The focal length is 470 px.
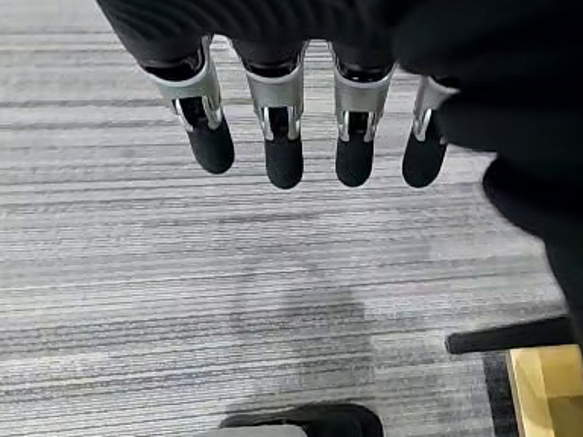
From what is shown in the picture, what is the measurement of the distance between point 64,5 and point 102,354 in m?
0.453

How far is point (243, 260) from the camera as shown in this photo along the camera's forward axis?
1.877ft

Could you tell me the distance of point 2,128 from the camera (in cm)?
60.4

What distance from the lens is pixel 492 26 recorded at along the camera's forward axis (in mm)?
57

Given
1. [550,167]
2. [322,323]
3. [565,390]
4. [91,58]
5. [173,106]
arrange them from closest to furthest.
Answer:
[550,167], [173,106], [565,390], [322,323], [91,58]

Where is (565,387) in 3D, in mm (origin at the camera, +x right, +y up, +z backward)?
(269, -166, -441)

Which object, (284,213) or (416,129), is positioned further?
(284,213)

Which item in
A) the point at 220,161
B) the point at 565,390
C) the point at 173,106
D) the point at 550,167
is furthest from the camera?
the point at 565,390

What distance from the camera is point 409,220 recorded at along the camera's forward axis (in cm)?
59.9

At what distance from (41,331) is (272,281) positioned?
0.861 feet

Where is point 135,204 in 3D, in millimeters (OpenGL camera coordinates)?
(-187, 16, -586)

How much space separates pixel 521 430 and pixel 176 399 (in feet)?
1.184

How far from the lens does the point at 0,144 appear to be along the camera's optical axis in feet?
1.960

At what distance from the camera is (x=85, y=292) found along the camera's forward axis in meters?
0.549

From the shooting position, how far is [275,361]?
536 mm

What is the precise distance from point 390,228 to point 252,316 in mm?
204

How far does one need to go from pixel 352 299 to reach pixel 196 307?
0.609ft

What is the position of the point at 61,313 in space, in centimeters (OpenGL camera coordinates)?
(-25.9, -10.8, -54.0)

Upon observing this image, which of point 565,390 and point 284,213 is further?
point 284,213

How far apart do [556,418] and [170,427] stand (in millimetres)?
400

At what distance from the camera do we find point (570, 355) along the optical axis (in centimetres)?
45.0

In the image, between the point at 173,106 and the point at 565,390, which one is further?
the point at 565,390

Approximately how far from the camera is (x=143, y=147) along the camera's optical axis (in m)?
0.609
